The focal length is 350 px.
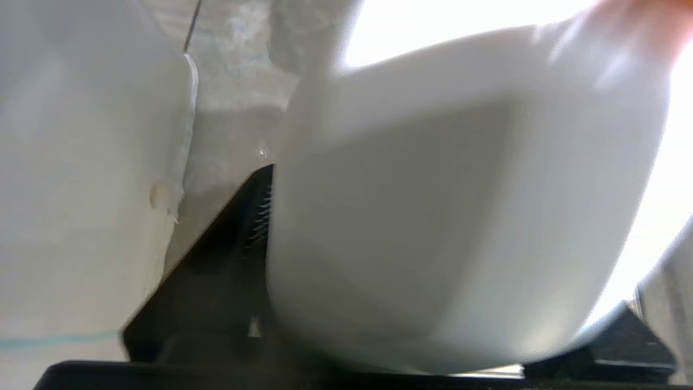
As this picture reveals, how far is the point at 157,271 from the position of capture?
24.5 cm

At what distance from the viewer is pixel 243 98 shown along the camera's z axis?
326 millimetres

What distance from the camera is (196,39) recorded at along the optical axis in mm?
343

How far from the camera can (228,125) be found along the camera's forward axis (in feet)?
1.03
